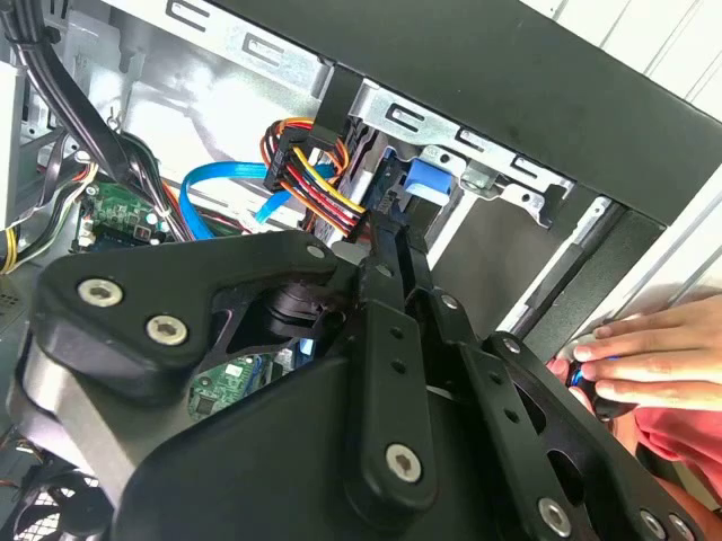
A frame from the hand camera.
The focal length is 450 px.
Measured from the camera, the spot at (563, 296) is 6.8 inches away.
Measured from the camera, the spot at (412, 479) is 2.4 inches away.
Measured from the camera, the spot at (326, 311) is 4.5 inches away.
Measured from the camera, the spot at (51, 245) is 13.2 inches away.
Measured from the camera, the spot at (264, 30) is 5.0 inches away.
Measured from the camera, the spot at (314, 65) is 5.2 inches away.
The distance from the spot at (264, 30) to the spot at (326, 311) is 3.2 inches.
